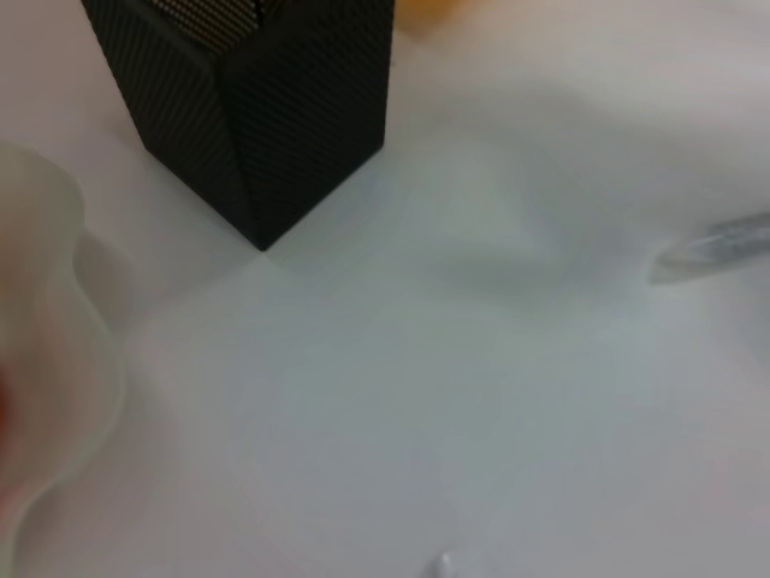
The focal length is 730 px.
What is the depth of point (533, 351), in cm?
27.6
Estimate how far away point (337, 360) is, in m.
0.272
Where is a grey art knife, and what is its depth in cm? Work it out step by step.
Location: (717, 246)
Edge pixels: (704, 231), (716, 271)
Size in the image = sqrt((716 - 704)^2 + (271 - 231)^2) = 42 px
Actual size: about 1.7 cm
Depth = focal length * actual size / size in the image = 730 * 1.7 / 42 = 29.5 cm
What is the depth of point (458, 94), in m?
0.322
